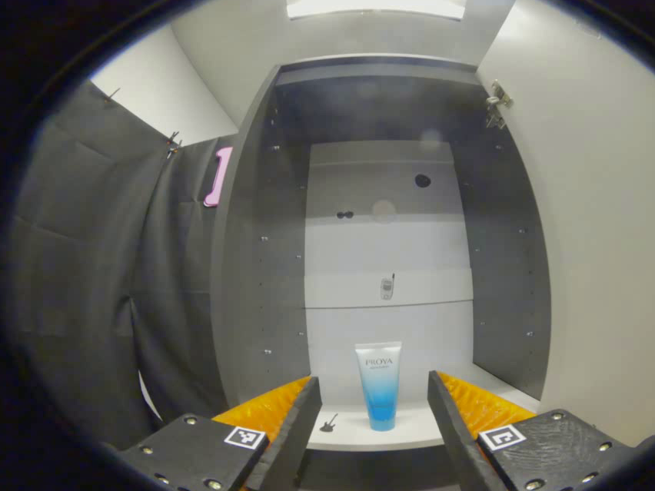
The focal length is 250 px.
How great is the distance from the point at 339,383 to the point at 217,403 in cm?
69.2

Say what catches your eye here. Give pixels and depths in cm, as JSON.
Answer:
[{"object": "tube", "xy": [379, 385], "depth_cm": 23.8}]

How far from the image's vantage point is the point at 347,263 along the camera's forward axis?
0.526 metres

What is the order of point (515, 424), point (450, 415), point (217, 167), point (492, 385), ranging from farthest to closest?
point (217, 167)
point (492, 385)
point (450, 415)
point (515, 424)

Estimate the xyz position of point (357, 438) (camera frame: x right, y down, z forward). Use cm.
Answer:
(2.1, 26.0, 20.5)

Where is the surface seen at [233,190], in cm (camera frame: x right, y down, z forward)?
(-11.2, -7.3, 26.6)

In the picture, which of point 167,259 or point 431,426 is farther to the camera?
point 167,259

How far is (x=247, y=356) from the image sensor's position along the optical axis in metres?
0.255

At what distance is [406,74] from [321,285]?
0.515 metres

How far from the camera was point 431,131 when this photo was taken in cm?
53.2

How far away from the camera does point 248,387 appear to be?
23.4 centimetres

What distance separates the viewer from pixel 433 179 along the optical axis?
0.552m

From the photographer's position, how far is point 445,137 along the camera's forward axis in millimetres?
552

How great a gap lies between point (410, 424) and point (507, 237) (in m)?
0.349

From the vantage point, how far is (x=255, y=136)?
1.026 ft

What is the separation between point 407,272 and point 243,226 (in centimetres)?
35.7

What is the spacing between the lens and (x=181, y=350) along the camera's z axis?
771 mm

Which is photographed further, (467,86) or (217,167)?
(217,167)
